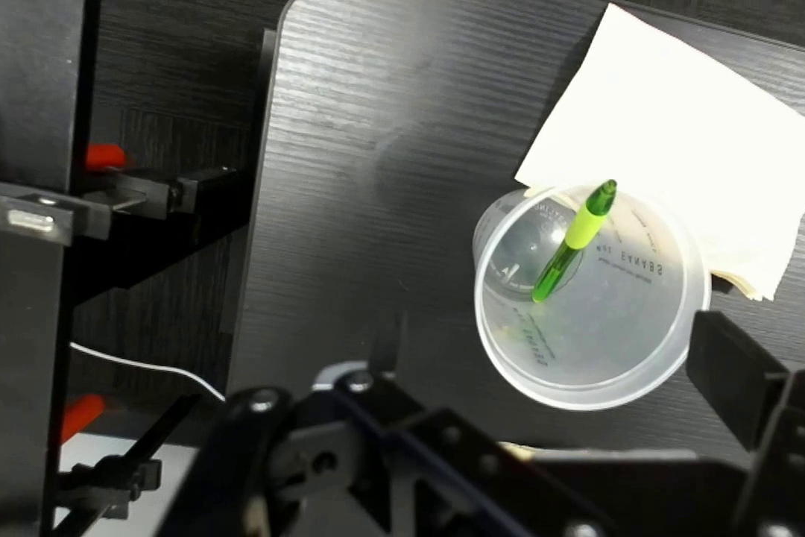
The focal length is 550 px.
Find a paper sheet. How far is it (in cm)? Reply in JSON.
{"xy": [663, 125], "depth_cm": 30.4}
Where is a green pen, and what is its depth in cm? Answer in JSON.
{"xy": [590, 217], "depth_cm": 20.7}
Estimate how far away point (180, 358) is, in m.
1.201
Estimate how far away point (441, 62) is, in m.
0.292
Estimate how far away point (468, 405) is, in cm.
33.6
